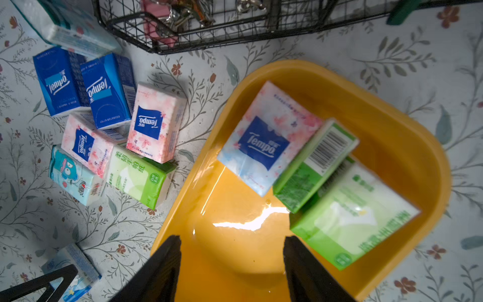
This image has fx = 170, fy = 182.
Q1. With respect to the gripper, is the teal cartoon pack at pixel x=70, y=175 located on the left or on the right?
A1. left

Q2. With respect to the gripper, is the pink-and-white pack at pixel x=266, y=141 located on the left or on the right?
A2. right

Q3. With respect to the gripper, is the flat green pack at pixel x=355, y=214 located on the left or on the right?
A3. right

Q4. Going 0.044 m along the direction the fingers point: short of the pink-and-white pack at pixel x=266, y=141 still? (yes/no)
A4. yes

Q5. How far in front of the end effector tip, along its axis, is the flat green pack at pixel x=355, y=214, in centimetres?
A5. about 3.0 cm

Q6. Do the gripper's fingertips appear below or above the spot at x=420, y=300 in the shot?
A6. above

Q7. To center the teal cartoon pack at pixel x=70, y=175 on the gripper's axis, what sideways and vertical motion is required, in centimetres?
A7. left: 22.4 cm, then down: 4.6 cm

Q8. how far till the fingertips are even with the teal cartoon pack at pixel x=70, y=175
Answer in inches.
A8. about 5.0 in

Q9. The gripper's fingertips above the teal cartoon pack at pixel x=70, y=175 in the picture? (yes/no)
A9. no

